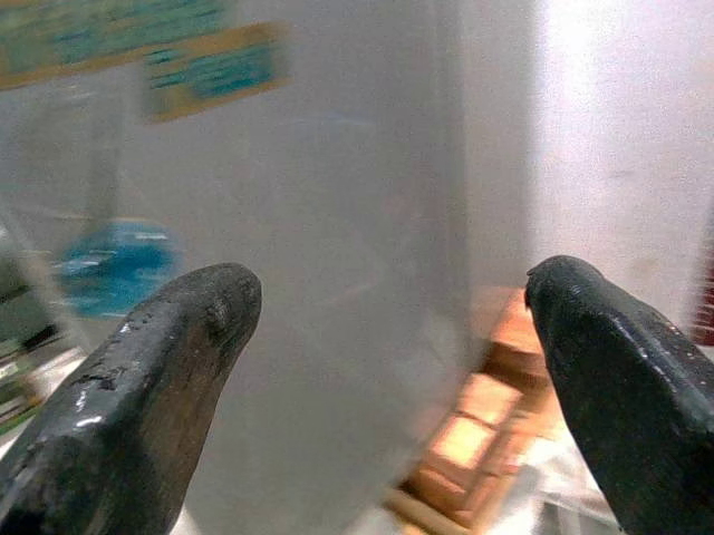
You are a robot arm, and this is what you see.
Distance of the surface at x=171, y=376 from the lens? Tell me briefly. Answer: It's about 2.5 inches away.
Check whether the surface at x=472, y=414 lies at a greater depth than the surface at x=200, y=331. Yes or no? Answer: yes
What depth does the camera see the surface at x=461, y=451 at? Tell me briefly. Answer: It's 28.9 inches away.
What's the range from the camera to the surface at x=445, y=441? Tell me briefly. Answer: About 29.7 inches from the camera.
Camera distance of the surface at x=550, y=498? Tell me briefly. Answer: Maybe 32.1 inches.
What distance separates the surface at x=565, y=469 from the camera? Tell me briefly. Answer: The depth is 33.3 inches.
